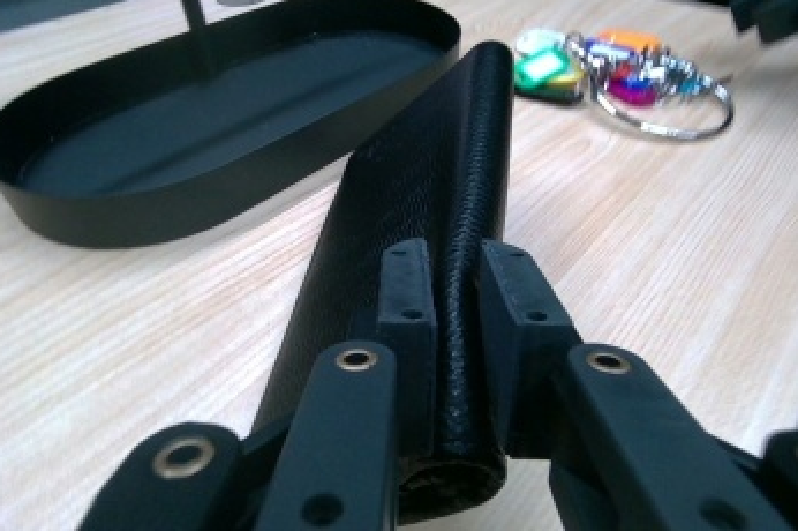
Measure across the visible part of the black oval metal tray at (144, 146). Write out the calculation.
Actual size ≈ 27.5 cm
Opposite edges: (5, 194), (458, 43)
Size in pixels = √((458 − 5)² + (194 − 43)²) = 478 px
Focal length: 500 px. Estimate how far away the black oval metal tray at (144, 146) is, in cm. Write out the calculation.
Depth = focal length × actual size / size in pixels = 500 × 27.5 / 478 = 28.8 cm
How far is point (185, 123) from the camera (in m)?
0.307
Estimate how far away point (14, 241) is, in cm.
23.5
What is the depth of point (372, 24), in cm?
40.2
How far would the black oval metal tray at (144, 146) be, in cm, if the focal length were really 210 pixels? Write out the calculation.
Depth = focal length × actual size / size in pixels = 210 × 27.5 / 478 = 12.1 cm
